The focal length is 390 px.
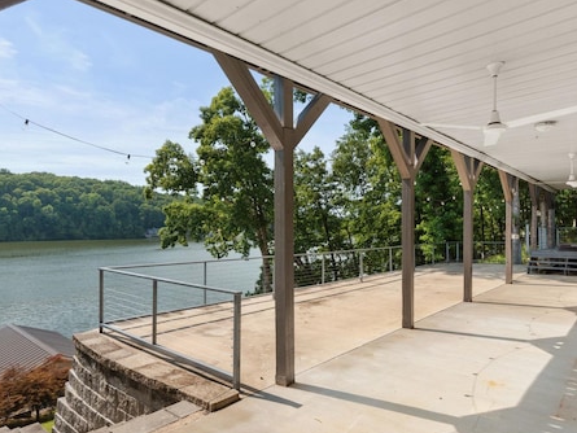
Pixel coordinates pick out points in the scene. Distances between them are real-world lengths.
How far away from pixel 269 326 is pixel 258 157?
1097 cm

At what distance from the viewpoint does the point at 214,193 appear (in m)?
15.1

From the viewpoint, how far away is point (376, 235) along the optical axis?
17.2 metres

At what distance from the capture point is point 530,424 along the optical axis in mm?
2475

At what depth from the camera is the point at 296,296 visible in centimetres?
667

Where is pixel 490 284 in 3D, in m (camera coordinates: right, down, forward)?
(4.44, 1.50, 8.41)

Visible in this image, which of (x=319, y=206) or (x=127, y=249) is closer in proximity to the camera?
(x=319, y=206)

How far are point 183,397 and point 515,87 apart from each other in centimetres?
373

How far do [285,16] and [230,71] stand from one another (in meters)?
0.70

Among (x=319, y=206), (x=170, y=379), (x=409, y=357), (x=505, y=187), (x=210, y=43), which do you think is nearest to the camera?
(x=210, y=43)

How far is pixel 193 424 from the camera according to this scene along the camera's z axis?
2.49m

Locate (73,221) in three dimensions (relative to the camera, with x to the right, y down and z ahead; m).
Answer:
(-21.62, 0.51, 39.00)

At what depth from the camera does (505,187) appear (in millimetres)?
8328

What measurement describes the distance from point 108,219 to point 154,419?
135 ft

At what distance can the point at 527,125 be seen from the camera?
4681 millimetres

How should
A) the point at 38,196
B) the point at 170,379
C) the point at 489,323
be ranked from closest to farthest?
1. the point at 170,379
2. the point at 489,323
3. the point at 38,196

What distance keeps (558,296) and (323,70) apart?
22.1 feet

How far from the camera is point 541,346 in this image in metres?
4.09

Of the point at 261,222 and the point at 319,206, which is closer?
the point at 261,222

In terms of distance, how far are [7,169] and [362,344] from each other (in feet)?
134

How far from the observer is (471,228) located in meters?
6.63

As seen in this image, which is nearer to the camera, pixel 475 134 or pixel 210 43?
pixel 210 43

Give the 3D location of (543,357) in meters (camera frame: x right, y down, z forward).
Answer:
(2.53, 1.40, 3.77)
